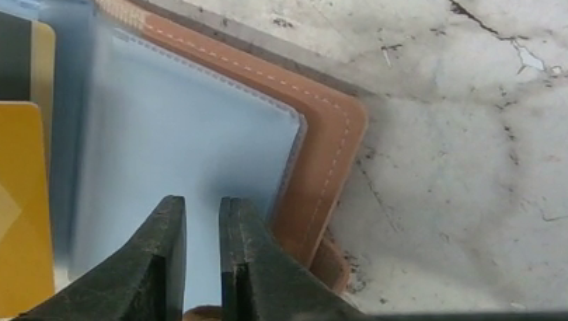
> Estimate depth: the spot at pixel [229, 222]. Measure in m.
The spot at pixel [229, 222] sits about 0.123 m away.
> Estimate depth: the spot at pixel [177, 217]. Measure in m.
The spot at pixel [177, 217] sits about 0.127 m away.
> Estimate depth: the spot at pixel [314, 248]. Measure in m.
The spot at pixel [314, 248] sits about 0.163 m away.
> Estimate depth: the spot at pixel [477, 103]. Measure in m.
The spot at pixel [477, 103] sits about 0.136 m away.
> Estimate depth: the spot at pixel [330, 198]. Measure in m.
The spot at pixel [330, 198] sits about 0.153 m away.
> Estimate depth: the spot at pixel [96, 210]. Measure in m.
The spot at pixel [96, 210] sits about 0.175 m away.
